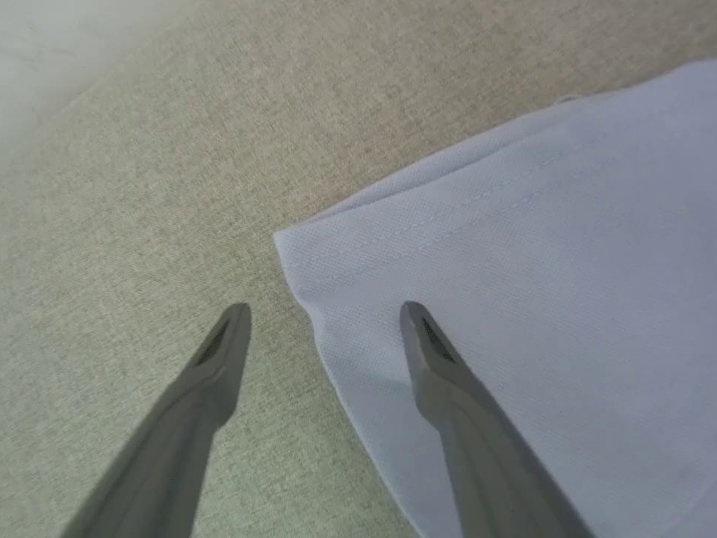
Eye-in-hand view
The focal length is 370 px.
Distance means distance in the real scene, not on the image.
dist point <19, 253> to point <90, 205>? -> approx. 4cm
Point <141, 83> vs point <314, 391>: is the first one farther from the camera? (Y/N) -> Y
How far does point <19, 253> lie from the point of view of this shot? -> approx. 15cm
